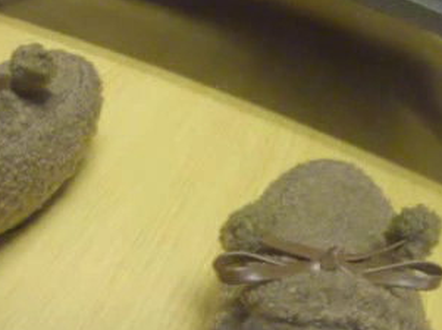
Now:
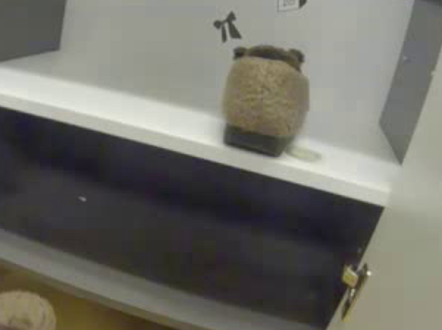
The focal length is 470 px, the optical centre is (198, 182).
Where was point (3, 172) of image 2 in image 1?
out of view
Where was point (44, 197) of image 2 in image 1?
out of view
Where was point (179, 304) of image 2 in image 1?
out of view
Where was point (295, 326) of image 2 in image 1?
out of view
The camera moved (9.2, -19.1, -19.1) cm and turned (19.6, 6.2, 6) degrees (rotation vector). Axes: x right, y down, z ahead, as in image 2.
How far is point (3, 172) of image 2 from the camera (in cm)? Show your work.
Match in image 1: out of view, so can't triangulate
Estimated depth ~ 62.1 cm
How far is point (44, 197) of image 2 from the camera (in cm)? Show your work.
Match in image 1: out of view, so can't triangulate
Estimated depth ~ 61.8 cm
